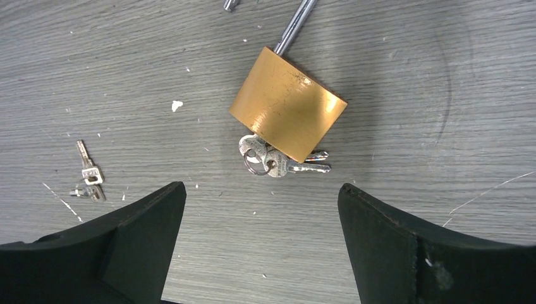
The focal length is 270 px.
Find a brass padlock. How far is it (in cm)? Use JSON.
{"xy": [287, 113], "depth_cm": 15.5}
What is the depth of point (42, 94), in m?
0.229
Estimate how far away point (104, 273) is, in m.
0.076
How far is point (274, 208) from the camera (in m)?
0.199
